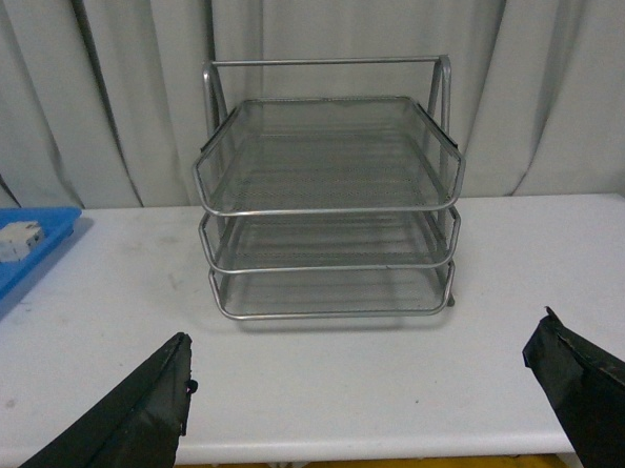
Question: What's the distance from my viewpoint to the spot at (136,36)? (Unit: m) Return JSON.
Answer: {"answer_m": 0.593}

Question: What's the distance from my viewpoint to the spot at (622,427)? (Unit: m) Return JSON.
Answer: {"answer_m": 0.076}

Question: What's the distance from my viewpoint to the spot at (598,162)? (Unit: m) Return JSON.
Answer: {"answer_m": 0.719}

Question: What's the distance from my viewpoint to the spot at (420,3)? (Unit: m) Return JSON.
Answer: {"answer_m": 0.587}

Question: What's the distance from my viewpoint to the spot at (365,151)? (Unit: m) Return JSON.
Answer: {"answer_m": 0.686}

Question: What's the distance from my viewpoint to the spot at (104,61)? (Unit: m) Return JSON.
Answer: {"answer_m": 0.604}

